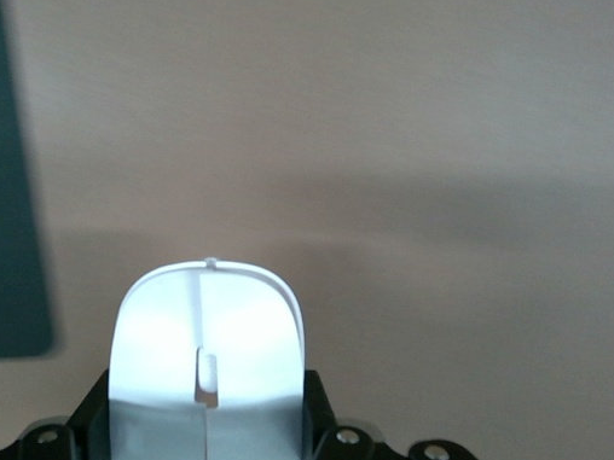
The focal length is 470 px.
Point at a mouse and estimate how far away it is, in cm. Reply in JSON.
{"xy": [207, 359], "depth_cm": 13.6}
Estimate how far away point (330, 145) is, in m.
0.224
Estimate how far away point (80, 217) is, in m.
0.233
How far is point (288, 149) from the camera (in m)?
0.225
